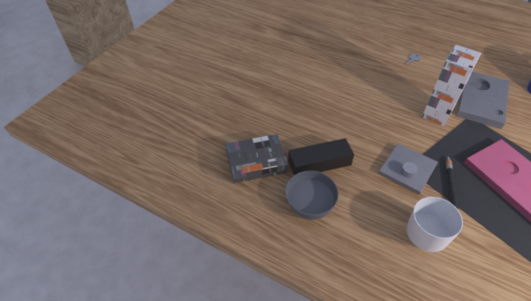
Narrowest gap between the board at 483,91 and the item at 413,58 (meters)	0.100
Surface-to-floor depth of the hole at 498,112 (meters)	0.005
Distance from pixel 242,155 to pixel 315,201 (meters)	0.149
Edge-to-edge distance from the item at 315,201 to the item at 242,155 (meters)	0.023
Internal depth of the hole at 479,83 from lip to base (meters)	0.009
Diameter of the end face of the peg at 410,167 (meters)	0.024
